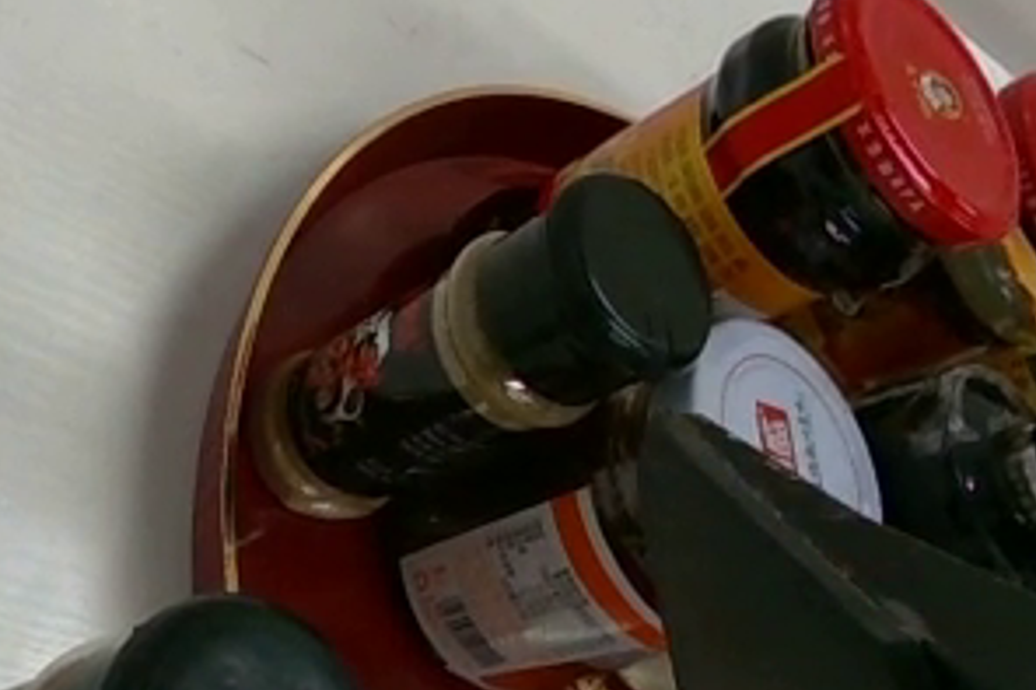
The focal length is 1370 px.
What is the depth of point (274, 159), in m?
0.360
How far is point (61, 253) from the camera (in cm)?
30.7
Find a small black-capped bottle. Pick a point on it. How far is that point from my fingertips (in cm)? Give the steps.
Where the fingertips would meet: pixel (294, 445), depth ≈ 14.9 cm
Small black-capped bottle: pixel (579, 306), depth ≈ 24.1 cm
Ahead = object depth - fingertip depth = 24.1 - 14.9 = 9.2 cm
Right of the fingertips ≈ 4.7 cm
Down from the fingertips ≈ -1.4 cm
Total distance = √(ahead² + right² + down²) = √(9.2² + 4.7² + (-1.4)²) = 10.4 cm
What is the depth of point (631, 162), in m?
0.321
